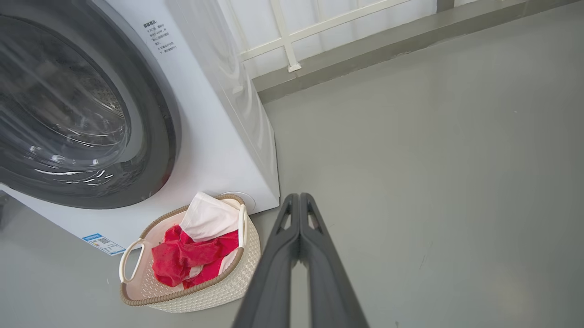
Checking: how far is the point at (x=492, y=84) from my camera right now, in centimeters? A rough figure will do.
80 centimeters.
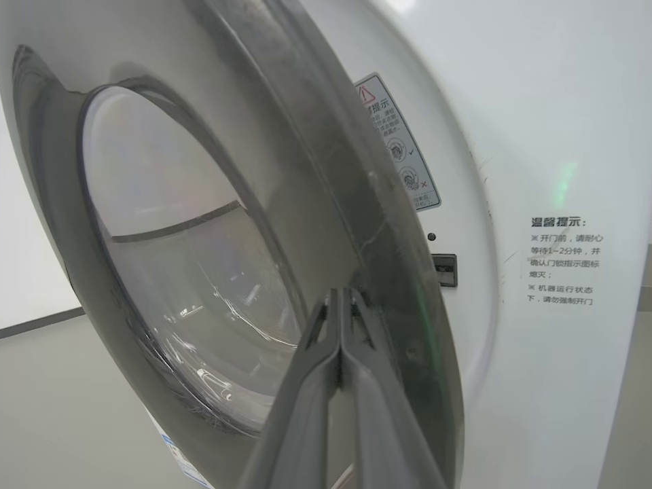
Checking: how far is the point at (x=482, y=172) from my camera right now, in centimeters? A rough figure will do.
19 centimeters.
